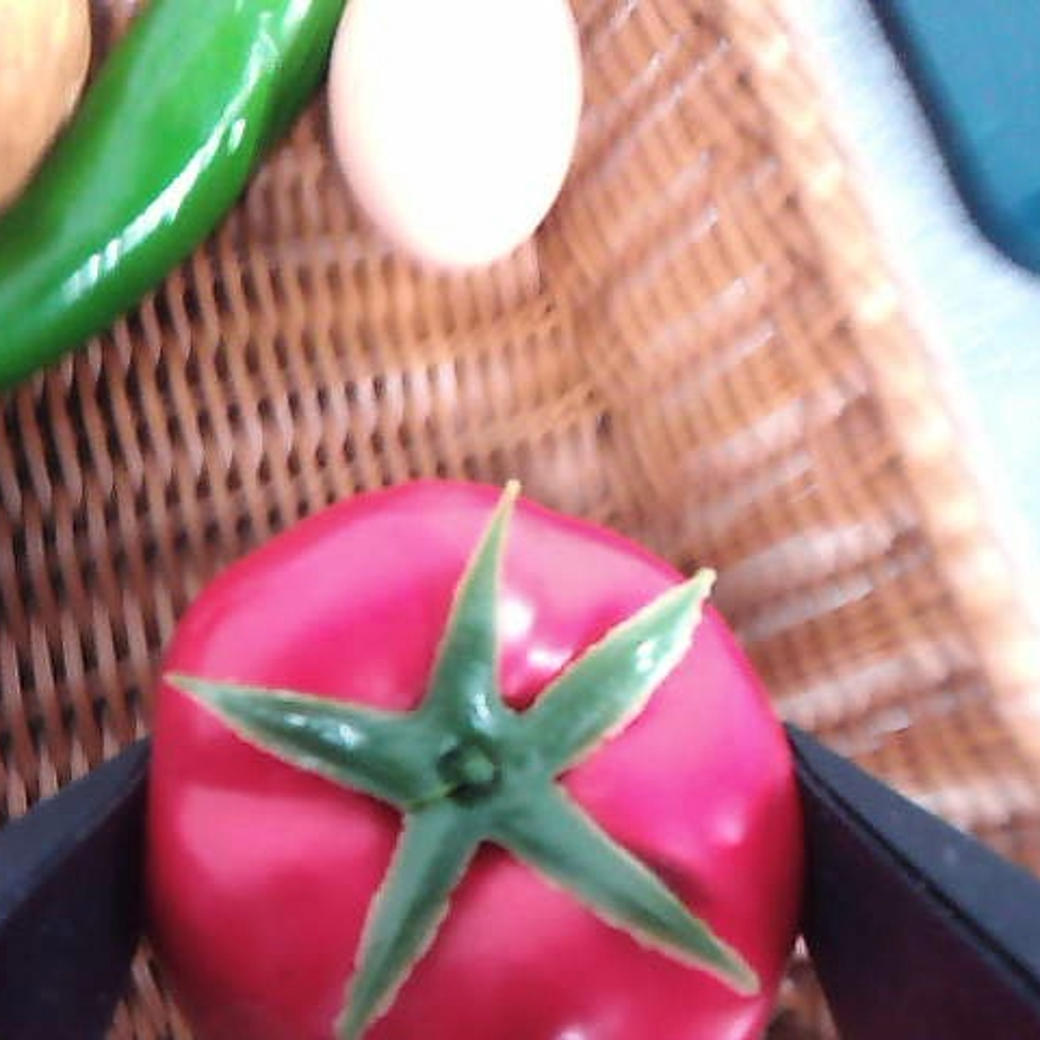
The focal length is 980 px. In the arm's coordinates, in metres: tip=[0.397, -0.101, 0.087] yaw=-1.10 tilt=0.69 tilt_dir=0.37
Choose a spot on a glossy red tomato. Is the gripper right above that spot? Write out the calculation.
Glossy red tomato: at (479, 781)
Spot straight below the gripper: (481, 757)
Offset right in the picture ≈ -0.002 m
Offset up in the picture ≈ -0.004 m
Picture right, in the arm's axes = (cos(yaw), sin(yaw)) = (cos(-1.10), sin(-1.10)) = (0.454, -0.891)
Picture up, in the arm's axes = (-sin(yaw), cos(yaw)) = (0.891, 0.454)
Move = offset right × picture right + offset up × picture up = -0.002 × (0.454, -0.891) + (-0.004) × (0.891, 0.454) = (-0.004, 0.000) m
Target = tip + move = (0.397, -0.101) + (-0.004, 0.000) = (0.393, -0.101) m
Length of the move = √((-0.004)² + 0.000²) = 0.004 m
Lined up (within 0.02 m)? 0.004 < 0.02, so yes
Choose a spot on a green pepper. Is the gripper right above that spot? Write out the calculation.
Green pepper: at (92, 217)
Spot straight below the gripper: (481, 757)
Offset right in the picture ≈ -0.062 m
Offset up in the picture ≈ 0.089 m
Picture right, in the arm's axes = (cos(yaw), sin(yaw)) = (cos(-1.10), sin(-1.10)) = (0.454, -0.891)
Picture up, in the arm's axes = (-sin(yaw), cos(yaw)) = (0.891, 0.454)
Move = offset right × picture right + offset up × picture up = -0.062 × (0.454, -0.891) + 0.089 × (0.891, 0.454) = (0.051, 0.096) m
Target = tip + move = (0.397, -0.101) + (0.051, 0.096) = (0.448, -0.005) m
Length of the move = √(0.051² + 0.096²) = 0.109 m
Lined up (within 0.02 m)? 0.109 ≥ 0.02, so no
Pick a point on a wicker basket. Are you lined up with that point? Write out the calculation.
Wicker basket: at (417, 371)
Spot straight below the gripper: (481, 757)
Offset right in the picture ≈ -0.008 m
Offset up in the picture ≈ 0.077 m
Picture right, in the arm's axes = (cos(yaw), sin(yaw)) = (cos(-1.10), sin(-1.10)) = (0.454, -0.891)
Picture up, in the arm's axes = (-sin(yaw), cos(yaw)) = (0.891, 0.454)
Move = offset right × picture right + offset up × picture up = -0.008 × (0.454, -0.891) + 0.077 × (0.891, 0.454) = (0.065, 0.042) m
Target = tip + move = (0.397, -0.101) + (0.065, 0.042) = (0.462, -0.059) m
Length of the move = √(0.065² + 0.042²) = 0.077 m
Lined up (within 0.02 m)? 0.077 ≥ 0.02, so no
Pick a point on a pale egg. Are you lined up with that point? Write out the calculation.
Pale egg: at (456, 109)
Spot straight below the gripper: (481, 757)
Offset right in the picture ≈ -0.002 m
Offset up in the picture ≈ 0.104 m
Picture right, in the arm's axes = (cos(yaw), sin(yaw)) = (cos(-1.10), sin(-1.10)) = (0.454, -0.891)
Picture up, in the arm's axes = (-sin(yaw), cos(yaw)) = (0.891, 0.454)
Move = offset right × picture right + offset up × picture up = -0.002 × (0.454, -0.891) + 0.104 × (0.891, 0.454) = (0.092, 0.049) m
Target = tip + move = (0.397, -0.101) + (0.092, 0.049) = (0.489, -0.052) m
Length of the move = √(0.092² + 0.049²) = 0.104 m
Lined up (within 0.02 m)? 0.104 ≥ 0.02, so no
